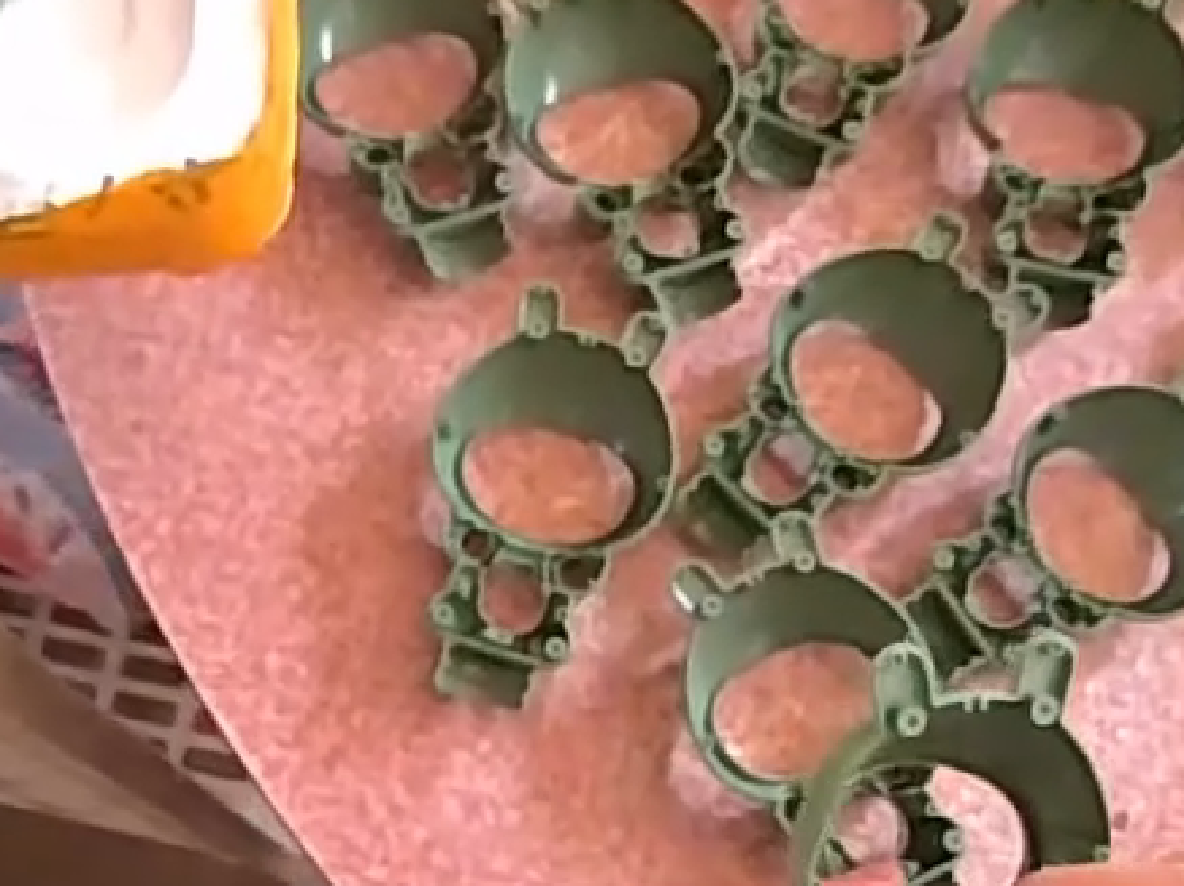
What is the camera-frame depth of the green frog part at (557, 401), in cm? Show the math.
Edges: (648, 368), (437, 685)
True size across the view ≈ 9.7 cm
Apparent size = √((648 − 437)² + (685 − 368)²) = 381 px
Focal length ≈ 1520 px
Distance = focal length × true size ÷ apparent size = 1520 × 9.7 ÷ 381 = 38.7 cm
